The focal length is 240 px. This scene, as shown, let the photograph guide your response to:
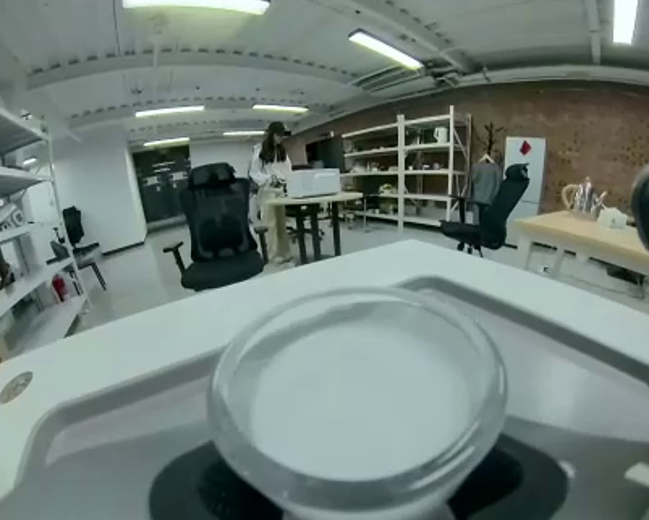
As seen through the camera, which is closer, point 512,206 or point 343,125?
point 512,206

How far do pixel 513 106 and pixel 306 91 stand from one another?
291.0 cm

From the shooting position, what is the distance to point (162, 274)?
2234 millimetres

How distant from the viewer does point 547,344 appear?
101 millimetres

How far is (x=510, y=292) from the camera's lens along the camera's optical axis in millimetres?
184

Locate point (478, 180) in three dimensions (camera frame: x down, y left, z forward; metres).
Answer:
(-0.876, -1.566, 2.198)

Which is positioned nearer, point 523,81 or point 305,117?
point 523,81

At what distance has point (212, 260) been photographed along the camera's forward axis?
123.5cm

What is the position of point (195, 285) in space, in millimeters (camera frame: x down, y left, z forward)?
(95, 527, 954)

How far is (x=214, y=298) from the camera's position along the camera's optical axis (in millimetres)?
228

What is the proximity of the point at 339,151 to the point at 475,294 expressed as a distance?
323.8 cm

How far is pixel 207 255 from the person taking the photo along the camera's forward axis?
4.135 feet

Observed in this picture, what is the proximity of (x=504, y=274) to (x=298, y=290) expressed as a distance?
0.220 meters

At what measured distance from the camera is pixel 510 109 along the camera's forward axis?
2.035m

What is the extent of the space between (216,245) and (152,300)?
92.5cm

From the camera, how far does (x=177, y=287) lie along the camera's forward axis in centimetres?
191.3

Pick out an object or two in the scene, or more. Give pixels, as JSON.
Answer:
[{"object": "cup", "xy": [358, 396]}]
